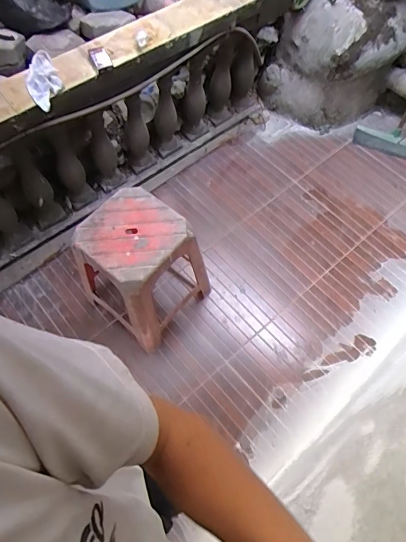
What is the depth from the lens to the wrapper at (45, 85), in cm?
123.1
